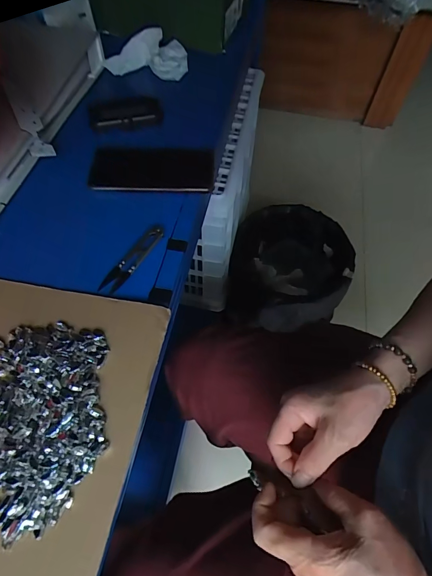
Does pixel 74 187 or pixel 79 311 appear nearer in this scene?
pixel 79 311

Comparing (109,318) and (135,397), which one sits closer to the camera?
(135,397)

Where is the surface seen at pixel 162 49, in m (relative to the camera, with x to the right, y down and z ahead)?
(-0.097, -0.434, 0.646)

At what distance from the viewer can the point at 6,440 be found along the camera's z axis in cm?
30.3

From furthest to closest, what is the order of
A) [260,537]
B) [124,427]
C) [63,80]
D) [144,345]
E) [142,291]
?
[63,80] → [142,291] → [144,345] → [124,427] → [260,537]

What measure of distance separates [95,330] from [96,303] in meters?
0.03

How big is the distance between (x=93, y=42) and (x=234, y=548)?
74.4 cm

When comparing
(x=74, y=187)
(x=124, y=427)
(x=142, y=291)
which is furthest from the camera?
(x=74, y=187)

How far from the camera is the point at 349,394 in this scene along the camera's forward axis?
0.29m

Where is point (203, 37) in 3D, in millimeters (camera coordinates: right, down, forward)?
(-24, -469, 666)

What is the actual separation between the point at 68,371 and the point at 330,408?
236 millimetres

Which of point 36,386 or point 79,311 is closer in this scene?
point 36,386

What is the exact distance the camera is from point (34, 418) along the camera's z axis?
1.016 feet

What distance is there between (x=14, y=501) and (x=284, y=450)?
0.22 metres

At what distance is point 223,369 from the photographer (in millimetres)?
459

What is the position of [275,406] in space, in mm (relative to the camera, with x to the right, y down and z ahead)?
(70, 140, 419)

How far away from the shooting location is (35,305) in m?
0.38

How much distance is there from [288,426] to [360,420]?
2.35 inches

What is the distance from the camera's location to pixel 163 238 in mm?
427

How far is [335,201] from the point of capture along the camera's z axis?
1.55 m

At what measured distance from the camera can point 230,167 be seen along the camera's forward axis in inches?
26.75

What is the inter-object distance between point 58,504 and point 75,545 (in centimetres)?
3.2

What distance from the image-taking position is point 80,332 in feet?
1.18
